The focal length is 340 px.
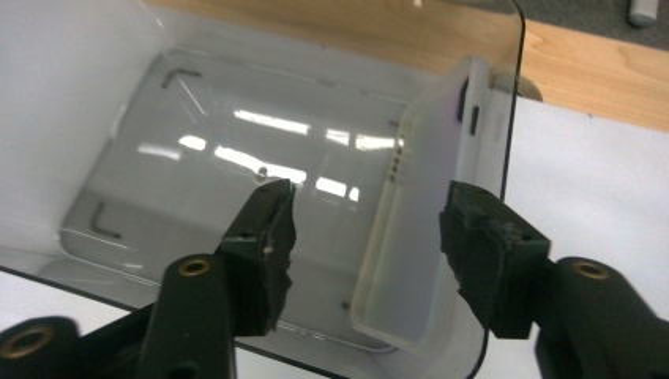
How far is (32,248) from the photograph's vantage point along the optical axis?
0.212 meters

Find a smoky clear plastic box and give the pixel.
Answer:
[160, 150]

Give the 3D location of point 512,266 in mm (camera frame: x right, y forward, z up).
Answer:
(36, 70, -16)

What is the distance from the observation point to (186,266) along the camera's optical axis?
2.76 inches

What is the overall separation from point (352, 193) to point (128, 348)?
6.77 inches

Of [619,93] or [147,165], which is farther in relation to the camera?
[619,93]

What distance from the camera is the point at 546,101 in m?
0.272

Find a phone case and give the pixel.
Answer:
(418, 196)

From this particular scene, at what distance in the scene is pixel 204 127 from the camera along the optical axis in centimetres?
24.0

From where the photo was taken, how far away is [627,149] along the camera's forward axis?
0.237 m

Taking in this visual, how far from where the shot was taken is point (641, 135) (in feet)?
0.790

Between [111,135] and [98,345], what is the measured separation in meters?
0.222

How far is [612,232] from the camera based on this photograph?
0.716ft

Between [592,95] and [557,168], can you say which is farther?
[592,95]

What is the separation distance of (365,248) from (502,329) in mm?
140

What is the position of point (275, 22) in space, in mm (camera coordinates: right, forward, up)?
(-48, 278, 135)

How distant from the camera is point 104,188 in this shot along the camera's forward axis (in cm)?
22.5

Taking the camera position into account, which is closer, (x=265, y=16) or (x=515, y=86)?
(x=515, y=86)
